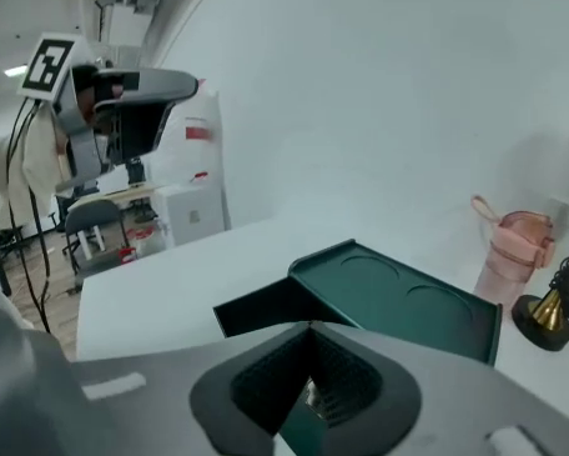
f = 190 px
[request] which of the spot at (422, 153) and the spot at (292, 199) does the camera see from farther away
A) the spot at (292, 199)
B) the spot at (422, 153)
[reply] A
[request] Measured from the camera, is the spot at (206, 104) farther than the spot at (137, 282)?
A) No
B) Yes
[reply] B
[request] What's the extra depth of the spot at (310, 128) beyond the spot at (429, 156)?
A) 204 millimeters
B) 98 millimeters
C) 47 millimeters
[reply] A
